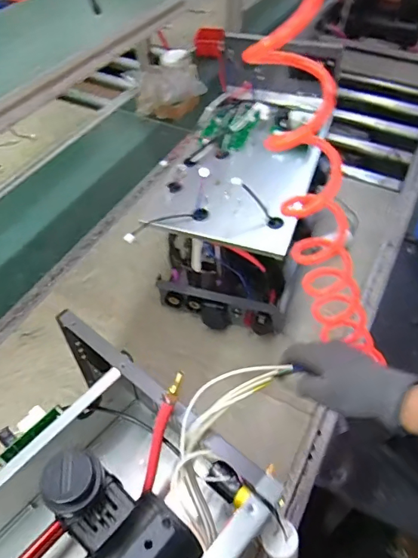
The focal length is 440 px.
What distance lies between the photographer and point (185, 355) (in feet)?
2.87

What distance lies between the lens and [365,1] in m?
1.58

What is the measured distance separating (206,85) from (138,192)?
455mm

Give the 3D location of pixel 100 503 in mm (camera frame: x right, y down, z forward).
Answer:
(-123, 255, 500)

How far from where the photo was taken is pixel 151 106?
54.35 inches

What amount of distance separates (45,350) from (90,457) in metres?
0.43

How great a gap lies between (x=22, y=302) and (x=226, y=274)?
0.46 metres

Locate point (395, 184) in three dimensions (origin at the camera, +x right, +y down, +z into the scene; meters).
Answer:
(0.512, -0.259, 1.209)

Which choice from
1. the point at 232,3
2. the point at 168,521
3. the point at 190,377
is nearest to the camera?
the point at 168,521

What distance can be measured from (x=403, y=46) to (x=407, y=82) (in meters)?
0.14

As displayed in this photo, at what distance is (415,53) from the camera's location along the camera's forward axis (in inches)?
63.05

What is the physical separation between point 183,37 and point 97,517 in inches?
68.29

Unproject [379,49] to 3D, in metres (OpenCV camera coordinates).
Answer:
(0.647, -0.869, 1.668)

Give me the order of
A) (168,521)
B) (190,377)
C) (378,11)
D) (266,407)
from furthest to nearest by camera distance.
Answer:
(378,11), (190,377), (266,407), (168,521)

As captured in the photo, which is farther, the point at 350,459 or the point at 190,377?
the point at 190,377

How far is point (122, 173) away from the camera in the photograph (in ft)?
4.10

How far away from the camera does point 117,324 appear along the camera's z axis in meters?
0.91

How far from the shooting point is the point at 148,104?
138.6 centimetres

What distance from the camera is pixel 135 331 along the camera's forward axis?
2.964 ft

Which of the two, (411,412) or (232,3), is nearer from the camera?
(411,412)

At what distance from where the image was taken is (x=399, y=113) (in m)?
1.56

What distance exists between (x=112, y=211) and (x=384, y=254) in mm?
675
